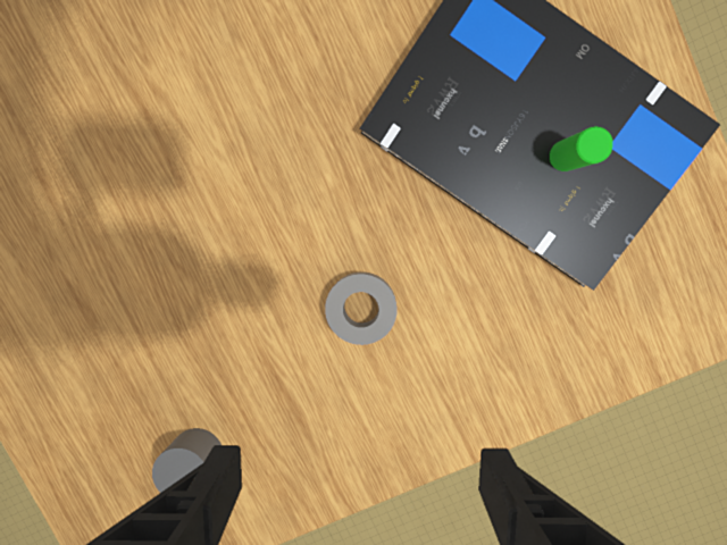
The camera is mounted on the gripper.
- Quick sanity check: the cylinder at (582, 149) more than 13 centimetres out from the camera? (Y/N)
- Y.
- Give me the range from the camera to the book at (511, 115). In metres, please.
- 0.361 metres.
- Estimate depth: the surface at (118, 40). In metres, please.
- 0.387 metres.
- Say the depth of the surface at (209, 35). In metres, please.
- 0.383 metres.
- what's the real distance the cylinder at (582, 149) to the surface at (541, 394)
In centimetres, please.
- 22.2 centimetres.
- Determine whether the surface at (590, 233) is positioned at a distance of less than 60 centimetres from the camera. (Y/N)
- Y.
